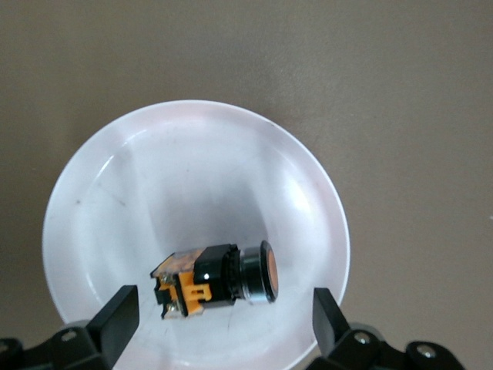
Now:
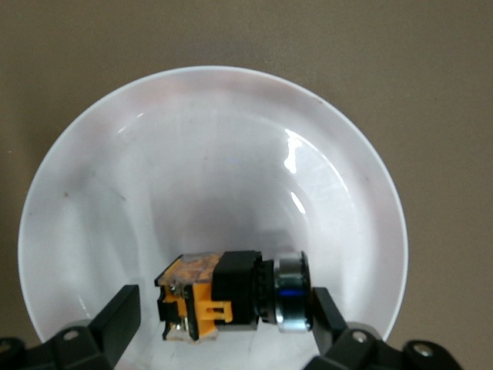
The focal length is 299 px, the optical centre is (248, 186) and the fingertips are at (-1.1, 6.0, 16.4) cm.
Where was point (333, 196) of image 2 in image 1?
[291, 199]
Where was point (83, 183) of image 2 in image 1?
[91, 192]
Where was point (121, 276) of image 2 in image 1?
[125, 268]
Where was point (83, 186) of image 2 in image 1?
[91, 194]
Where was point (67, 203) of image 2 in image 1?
[79, 209]
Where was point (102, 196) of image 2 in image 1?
[106, 202]
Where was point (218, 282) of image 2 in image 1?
[198, 270]
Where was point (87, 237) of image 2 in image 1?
[96, 237]
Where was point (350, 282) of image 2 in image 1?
[309, 268]
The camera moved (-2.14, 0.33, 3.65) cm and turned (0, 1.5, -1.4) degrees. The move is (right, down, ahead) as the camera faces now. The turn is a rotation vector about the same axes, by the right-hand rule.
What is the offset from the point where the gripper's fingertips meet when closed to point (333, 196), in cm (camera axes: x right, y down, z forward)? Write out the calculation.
Same point in image 1: (291, 199)
Lens distortion: small
Without the rotation = (291, 199) rotated by (0, -1.5, 1.4) degrees = (283, 200)
Disparity in x = 283 − 333 = -50 px
Pixels from centre = 283 − 248 = 35 px
Depth = (focal length × move right − pixels from centre × move ahead) / disparity = (299 × (-2.14) − 35 × 3.65) / (-50) = (-639.86 − 127.75) / (-50) = -767.61 / (-50) = 15.4 cm
Right of the camera = (x − centre x) × depth / focal length = (333 − 248) × 15.4 / 299 = 4.4 cm
Down from the camera = (y − centre y) × depth / focal length = (196 − 186) × 15.4 / 299 = 0.5 cm
Offset = (right, down, depth) − fingertips = (4.4, 0.5, 15.4) − (-1.1, 6.0, 16.4) = (5.5, -5.5, -1.0) cm
Would closing now pinch that exact spot? no
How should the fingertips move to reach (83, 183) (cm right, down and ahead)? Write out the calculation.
Same point in image 1: (91, 192)
Lens distortion: small
Without the rotation = (91, 192) rotated by (0, -1.5, 1.4) degrees = (81, 188)
Disparity in y = 188 − 183 = 5 px, too small to triangulate
Estimated depth ≈ 14.8 cm
Right of the camera = (x − centre x) × depth / focal length = (83 − 248) × 14.8 / 299 = -8.2 cm
Down from the camera = (y − centre y) × depth / focal length = (183 − 186) × 14.8 / 299 = -0.1 cm
Offset = (right, down, depth) − fingertips = (-8.2, -0.1, 14.8) − (-1.1, 6.0, 16.4) = (-7.1, -6.1, -1.6) cm
Would closing now pinch that exact spot? no
